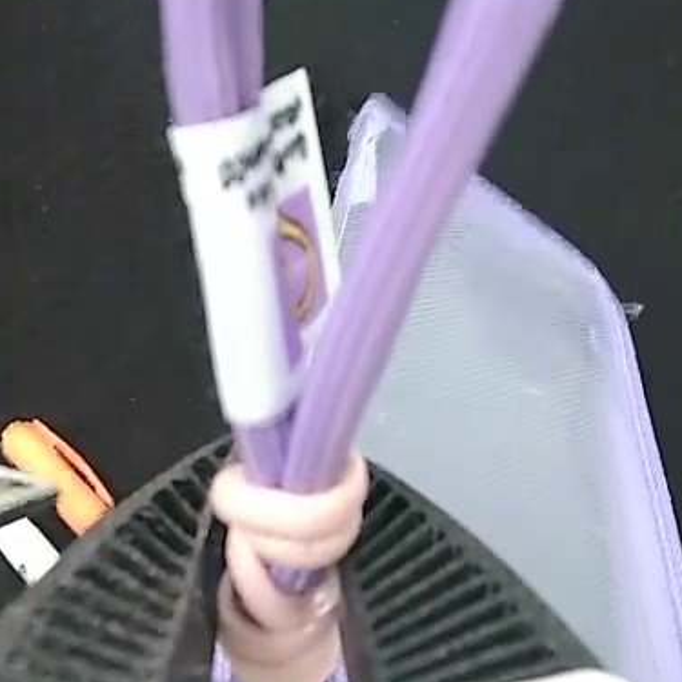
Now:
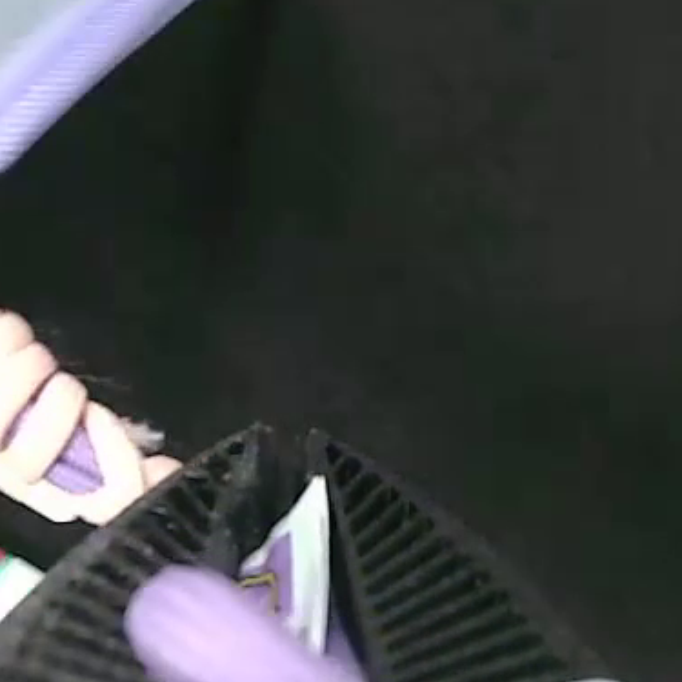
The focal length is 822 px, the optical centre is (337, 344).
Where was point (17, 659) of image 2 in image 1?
on the gripper
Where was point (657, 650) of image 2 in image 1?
out of view
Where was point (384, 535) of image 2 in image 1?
on the gripper
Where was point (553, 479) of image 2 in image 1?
out of view
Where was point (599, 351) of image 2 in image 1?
out of view
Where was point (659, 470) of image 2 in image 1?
out of view
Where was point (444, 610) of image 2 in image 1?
on the gripper
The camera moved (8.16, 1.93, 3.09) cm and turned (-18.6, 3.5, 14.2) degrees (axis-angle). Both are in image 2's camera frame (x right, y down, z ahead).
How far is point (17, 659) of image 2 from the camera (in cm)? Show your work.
In image 1: it moves with the camera, so can't triangulate
Estimated depth ≈ 8.4 cm
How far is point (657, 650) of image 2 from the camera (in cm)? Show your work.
In image 1: out of view, so can't triangulate
Estimated depth ≈ 29.9 cm
